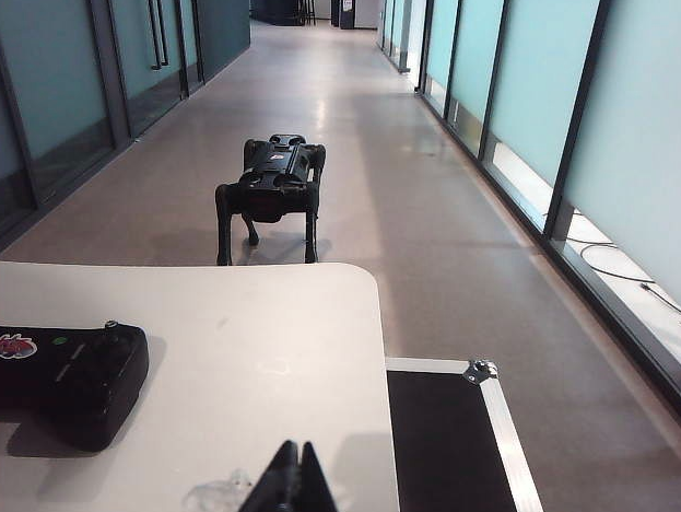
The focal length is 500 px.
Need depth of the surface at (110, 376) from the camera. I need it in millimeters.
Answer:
375 mm
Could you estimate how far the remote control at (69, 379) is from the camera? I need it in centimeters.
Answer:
38.8 cm
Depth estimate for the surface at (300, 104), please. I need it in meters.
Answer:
4.712 m
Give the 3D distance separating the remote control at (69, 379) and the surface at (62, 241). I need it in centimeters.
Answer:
203.9 cm
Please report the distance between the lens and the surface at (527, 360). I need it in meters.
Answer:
1.572 m
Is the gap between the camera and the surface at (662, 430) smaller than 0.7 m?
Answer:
Nope
